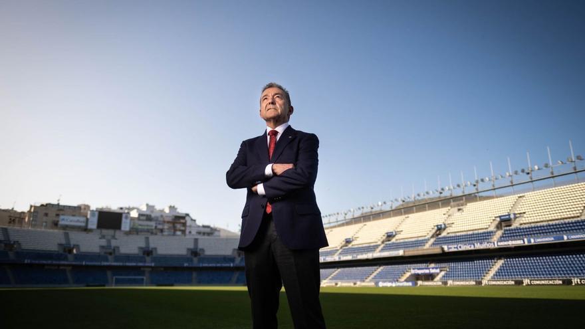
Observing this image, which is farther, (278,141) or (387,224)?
(387,224)

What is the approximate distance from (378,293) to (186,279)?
48981mm

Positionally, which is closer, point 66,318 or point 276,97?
point 276,97

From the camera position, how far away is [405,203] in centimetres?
6222

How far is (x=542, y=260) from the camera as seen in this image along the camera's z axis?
101 ft

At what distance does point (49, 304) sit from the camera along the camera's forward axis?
14859mm

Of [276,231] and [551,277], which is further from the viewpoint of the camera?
[551,277]

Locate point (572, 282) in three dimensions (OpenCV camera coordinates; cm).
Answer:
(2072, 875, 2603)

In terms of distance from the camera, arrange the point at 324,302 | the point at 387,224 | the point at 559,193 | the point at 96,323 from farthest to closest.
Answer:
the point at 387,224
the point at 559,193
the point at 324,302
the point at 96,323

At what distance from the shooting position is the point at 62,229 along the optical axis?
68188 mm

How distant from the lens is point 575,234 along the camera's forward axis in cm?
2884

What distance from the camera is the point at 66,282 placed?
53.5m

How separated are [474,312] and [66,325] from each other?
9.80 meters

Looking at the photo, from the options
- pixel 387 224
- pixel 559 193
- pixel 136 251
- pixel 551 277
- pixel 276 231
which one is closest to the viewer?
pixel 276 231

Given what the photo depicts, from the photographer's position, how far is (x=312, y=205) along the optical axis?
2986 mm

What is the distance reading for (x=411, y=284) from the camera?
1441 inches

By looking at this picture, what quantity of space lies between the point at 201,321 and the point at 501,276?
31024 millimetres

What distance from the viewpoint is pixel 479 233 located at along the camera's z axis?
37.6 metres

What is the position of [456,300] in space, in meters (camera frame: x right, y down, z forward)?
(6.29, 5.21, 13.52)

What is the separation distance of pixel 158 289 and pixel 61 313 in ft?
81.5

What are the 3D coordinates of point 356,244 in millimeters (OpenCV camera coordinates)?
(9510, 11924, 52188)

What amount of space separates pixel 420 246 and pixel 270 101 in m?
42.3

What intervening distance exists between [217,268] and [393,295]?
169 feet
